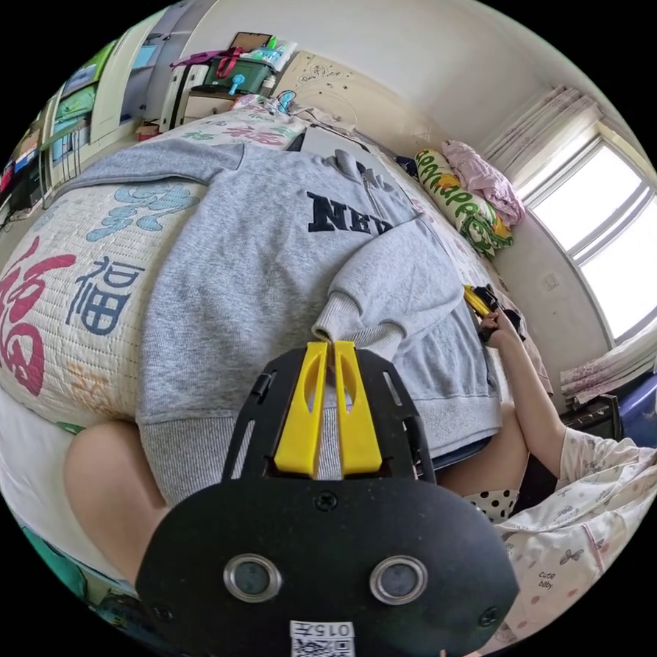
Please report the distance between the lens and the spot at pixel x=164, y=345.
13.1 cm.
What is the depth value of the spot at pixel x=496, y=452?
26.6 cm.
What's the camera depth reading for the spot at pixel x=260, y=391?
8.5 cm.
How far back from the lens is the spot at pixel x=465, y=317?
40.6 cm.
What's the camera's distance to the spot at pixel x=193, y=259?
17.8 cm.
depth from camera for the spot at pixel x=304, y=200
31.7 cm.
